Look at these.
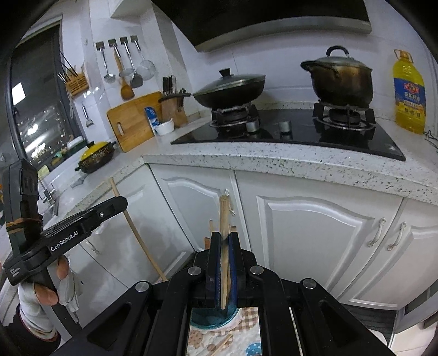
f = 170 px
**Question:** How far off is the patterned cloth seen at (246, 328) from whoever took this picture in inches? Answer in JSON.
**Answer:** {"estimate_in": 11.0}

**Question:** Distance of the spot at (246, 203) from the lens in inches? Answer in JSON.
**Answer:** {"estimate_in": 19.6}

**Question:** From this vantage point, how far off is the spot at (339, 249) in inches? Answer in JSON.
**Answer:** {"estimate_in": 15.1}

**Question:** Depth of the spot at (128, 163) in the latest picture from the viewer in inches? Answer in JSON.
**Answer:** {"estimate_in": 24.1}

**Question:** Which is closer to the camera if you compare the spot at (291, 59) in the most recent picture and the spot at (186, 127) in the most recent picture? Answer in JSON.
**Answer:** {"estimate": "spot at (291, 59) in the most recent picture"}

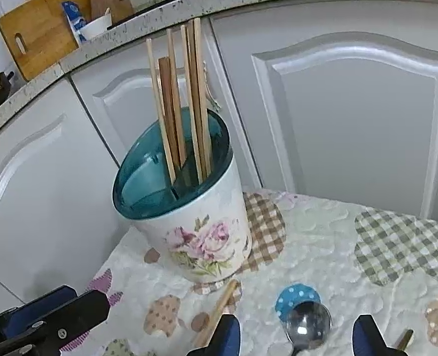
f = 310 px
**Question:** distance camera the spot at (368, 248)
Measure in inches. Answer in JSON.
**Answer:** {"estimate_in": 10.6}

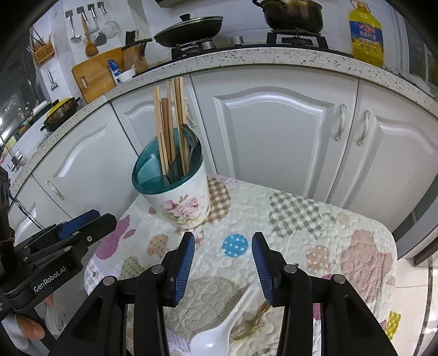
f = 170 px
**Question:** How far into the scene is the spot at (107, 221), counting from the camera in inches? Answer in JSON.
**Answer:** {"estimate_in": 5.4}

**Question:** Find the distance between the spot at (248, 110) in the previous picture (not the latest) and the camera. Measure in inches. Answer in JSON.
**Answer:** {"estimate_in": 22.1}

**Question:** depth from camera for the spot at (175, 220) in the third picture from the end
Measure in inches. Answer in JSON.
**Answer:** {"estimate_in": 35.3}

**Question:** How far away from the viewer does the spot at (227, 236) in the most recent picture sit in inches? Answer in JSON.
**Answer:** {"estimate_in": 11.0}

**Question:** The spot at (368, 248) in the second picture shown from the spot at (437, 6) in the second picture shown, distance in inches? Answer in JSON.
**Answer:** {"estimate_in": 13.0}

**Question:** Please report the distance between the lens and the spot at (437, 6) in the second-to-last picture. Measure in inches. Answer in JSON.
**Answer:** {"estimate_in": 11.1}

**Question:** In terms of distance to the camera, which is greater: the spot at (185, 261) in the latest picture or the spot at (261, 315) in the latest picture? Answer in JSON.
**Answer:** {"estimate": "spot at (261, 315) in the latest picture"}

